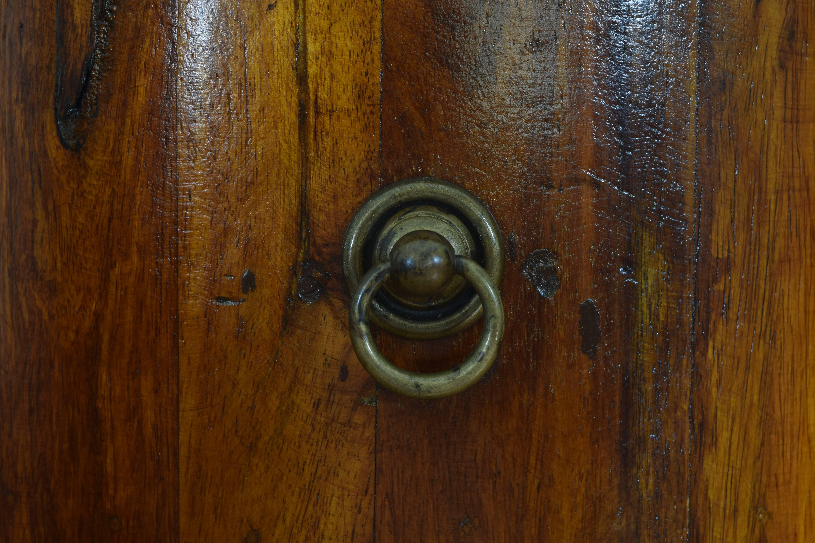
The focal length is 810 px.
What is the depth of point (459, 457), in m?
0.24
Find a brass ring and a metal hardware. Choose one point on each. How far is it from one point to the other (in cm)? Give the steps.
Brass ring: pixel (419, 197), depth ≈ 24.0 cm
Metal hardware: pixel (424, 278), depth ≈ 21.8 cm
Gap in the image plane ≈ 2.4 cm
Depth gap = 24.0 − 21.8 = 2.2 cm
Distance = √(gap in the image plane² + depth gap²) = √(2.4² + 2.2²) = 3.3 cm
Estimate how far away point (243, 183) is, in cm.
24.1
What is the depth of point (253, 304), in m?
0.24
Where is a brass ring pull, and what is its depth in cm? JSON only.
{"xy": [426, 279], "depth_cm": 21.8}
